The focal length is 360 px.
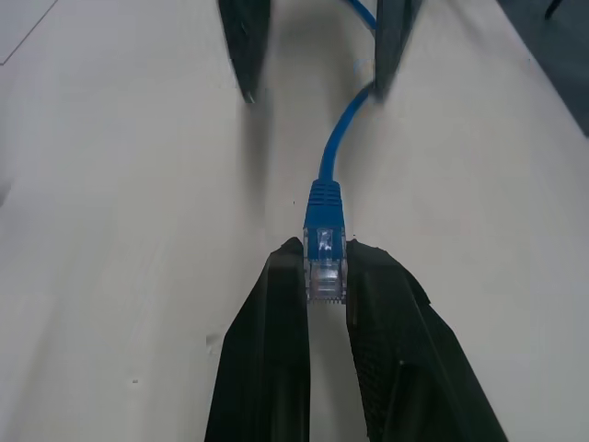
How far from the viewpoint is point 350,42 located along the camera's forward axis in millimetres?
223

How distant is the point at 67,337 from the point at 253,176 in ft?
0.348

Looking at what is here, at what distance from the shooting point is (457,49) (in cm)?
20.8

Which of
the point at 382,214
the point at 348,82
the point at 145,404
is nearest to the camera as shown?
the point at 145,404

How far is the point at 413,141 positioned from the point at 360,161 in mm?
28

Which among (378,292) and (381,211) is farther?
(381,211)

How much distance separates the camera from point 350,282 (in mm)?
84

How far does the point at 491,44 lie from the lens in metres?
0.207

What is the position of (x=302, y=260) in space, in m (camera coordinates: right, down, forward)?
(0.002, 0.009, 0.085)

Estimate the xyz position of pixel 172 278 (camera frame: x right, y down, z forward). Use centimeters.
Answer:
(-5.2, 2.4, 15.3)

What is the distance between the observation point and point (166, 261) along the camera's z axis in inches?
6.25

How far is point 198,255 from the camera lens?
158mm

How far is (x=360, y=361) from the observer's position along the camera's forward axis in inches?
3.04

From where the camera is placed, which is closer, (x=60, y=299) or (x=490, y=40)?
(x=60, y=299)

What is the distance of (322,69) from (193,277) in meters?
0.141

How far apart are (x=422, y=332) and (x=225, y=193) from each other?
0.128 meters

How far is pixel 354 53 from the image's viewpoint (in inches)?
8.52

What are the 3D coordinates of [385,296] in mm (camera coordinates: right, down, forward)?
(18, 14, 72)

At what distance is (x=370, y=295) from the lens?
72mm

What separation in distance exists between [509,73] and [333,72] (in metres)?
0.094

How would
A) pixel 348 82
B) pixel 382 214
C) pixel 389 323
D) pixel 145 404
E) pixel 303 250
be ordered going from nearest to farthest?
1. pixel 389 323
2. pixel 303 250
3. pixel 145 404
4. pixel 382 214
5. pixel 348 82

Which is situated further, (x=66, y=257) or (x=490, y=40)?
(x=490, y=40)

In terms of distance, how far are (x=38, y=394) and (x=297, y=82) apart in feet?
0.634
